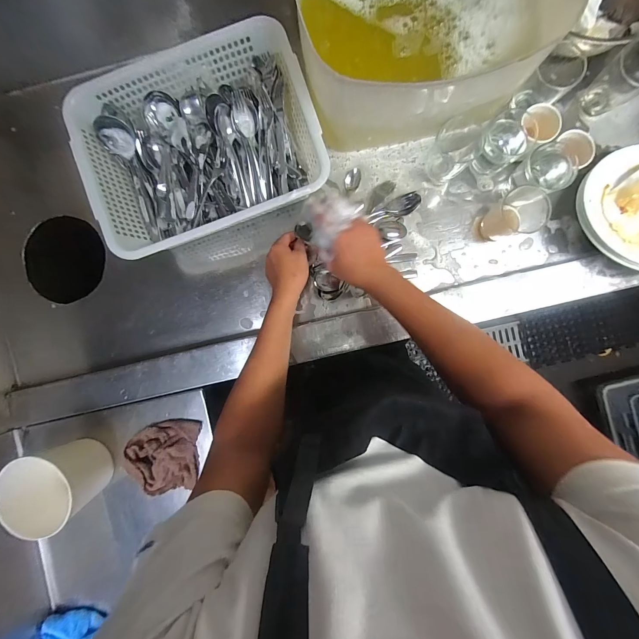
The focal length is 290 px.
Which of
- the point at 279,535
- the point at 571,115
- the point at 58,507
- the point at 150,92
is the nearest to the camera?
the point at 279,535

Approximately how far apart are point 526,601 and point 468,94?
2.129 feet

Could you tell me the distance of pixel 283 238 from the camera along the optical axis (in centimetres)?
53.6

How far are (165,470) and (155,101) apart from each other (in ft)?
2.207

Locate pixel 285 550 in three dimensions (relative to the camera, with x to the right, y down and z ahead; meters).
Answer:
(-0.023, 0.156, 0.197)

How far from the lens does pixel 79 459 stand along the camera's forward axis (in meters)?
0.522

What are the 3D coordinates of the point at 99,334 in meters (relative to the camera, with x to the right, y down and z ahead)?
(-0.458, 0.032, 0.609)

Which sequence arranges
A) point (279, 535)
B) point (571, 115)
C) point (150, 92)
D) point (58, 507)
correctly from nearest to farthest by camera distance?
point (279, 535)
point (58, 507)
point (150, 92)
point (571, 115)

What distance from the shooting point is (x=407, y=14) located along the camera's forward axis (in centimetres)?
48.6

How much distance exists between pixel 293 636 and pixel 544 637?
0.414ft

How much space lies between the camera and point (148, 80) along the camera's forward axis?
517mm

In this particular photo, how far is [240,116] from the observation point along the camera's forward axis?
0.516 metres

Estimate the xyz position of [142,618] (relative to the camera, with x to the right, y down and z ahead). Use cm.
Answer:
(-10.8, 18.3, 17.7)

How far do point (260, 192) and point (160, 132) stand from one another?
0.206 meters

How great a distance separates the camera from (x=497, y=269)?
0.568 m

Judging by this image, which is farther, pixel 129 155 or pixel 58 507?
pixel 129 155

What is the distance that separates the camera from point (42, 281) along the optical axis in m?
0.615

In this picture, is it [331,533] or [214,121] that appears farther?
[214,121]

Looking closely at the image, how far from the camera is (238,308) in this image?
22.72 inches

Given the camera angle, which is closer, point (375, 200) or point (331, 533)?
point (331, 533)

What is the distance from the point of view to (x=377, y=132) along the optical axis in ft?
1.840

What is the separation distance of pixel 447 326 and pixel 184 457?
52.6cm

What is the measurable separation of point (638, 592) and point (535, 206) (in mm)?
575
